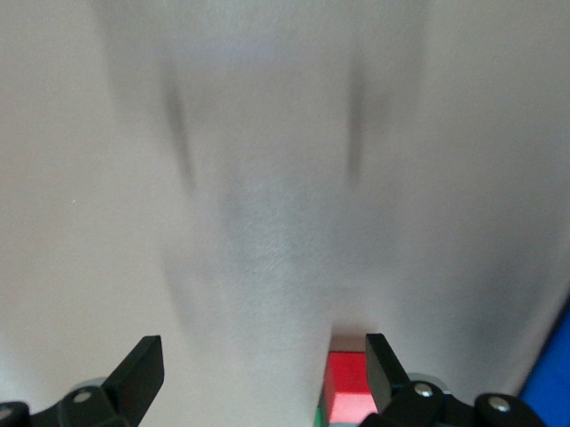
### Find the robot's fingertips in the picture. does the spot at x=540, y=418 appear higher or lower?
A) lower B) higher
A

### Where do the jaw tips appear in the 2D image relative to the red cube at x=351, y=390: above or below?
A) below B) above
B

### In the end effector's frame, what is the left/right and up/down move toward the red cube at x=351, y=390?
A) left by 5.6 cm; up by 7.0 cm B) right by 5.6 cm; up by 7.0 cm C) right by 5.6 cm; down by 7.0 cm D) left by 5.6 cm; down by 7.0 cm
C

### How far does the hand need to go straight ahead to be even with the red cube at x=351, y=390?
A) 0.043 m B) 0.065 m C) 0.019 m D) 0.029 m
B

